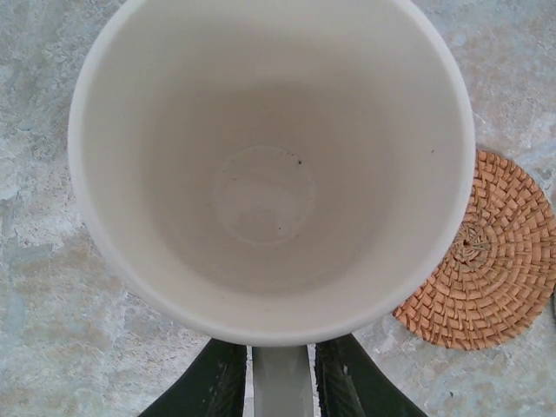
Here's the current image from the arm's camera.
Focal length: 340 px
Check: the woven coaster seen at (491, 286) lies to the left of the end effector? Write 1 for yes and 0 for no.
0

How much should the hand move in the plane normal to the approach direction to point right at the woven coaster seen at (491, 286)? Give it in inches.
right: 4.4 inches, down: 1.8 inches

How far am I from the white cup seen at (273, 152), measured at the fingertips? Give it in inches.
2.9 inches

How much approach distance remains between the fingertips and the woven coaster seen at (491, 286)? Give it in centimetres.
7.2 centimetres

